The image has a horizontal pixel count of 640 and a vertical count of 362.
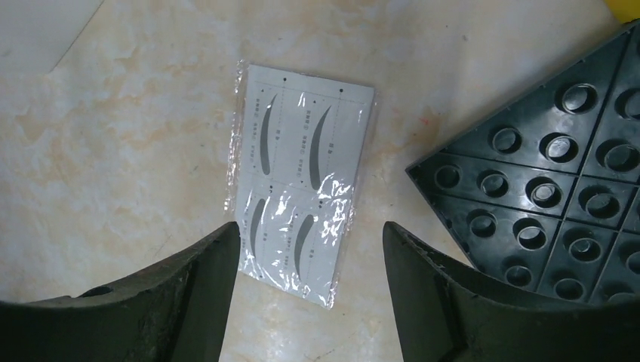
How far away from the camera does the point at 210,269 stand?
10.4 centimetres

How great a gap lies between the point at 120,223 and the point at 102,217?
0.91 inches

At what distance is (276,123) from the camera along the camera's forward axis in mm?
207

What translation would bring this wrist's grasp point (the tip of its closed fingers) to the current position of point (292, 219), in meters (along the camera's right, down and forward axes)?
(-0.015, 0.004, 0.072)

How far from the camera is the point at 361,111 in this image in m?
0.186

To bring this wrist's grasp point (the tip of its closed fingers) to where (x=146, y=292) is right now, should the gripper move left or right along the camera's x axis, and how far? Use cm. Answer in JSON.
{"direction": "left", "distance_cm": 3.4}

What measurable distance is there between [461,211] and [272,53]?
0.142 m

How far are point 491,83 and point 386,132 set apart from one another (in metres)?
0.057

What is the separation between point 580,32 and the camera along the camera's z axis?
0.142 meters

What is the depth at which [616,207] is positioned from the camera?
0.149m

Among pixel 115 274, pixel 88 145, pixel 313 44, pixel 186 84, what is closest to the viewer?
pixel 313 44

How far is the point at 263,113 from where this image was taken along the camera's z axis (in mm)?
208

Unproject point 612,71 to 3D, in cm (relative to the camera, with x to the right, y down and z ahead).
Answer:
(12.4, -4.8, 13.7)

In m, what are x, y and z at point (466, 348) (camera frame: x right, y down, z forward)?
(0.031, 0.035, 0.068)

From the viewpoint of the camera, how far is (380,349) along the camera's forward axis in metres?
0.226

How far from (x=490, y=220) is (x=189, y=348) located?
15.2 centimetres

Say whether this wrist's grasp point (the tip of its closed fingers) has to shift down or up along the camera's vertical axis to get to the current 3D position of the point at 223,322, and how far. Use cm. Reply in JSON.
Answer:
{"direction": "down", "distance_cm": 3.1}

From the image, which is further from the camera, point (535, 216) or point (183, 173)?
point (183, 173)

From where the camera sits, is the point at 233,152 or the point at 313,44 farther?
the point at 233,152

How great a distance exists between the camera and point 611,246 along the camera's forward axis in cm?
15.3

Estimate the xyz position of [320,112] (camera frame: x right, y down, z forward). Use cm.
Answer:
(0.0, -4.2, 19.4)

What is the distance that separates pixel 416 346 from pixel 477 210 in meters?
0.096

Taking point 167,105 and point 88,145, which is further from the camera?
point 88,145

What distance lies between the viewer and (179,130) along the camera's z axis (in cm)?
23.8

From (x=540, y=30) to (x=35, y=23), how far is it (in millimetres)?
303

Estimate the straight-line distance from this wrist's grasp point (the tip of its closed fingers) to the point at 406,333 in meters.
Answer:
0.059

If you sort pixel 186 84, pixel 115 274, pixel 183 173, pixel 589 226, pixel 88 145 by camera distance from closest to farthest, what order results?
1. pixel 589 226
2. pixel 186 84
3. pixel 183 173
4. pixel 88 145
5. pixel 115 274
